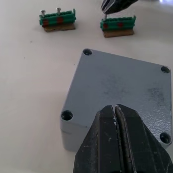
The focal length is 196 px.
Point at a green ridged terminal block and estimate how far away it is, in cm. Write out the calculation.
Position in the image: (117, 23)
Opposite edges: (100, 25), (134, 22)
Apparent size = √((134 - 100)² + (25 - 22)²) = 34 px
Real size ≈ 4.4 cm
Depth = focal length · real size / apparent size = 196 · 4.4 / 34 = 25.4 cm
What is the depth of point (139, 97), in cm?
13.8
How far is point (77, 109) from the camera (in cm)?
13.0
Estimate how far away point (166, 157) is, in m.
0.063
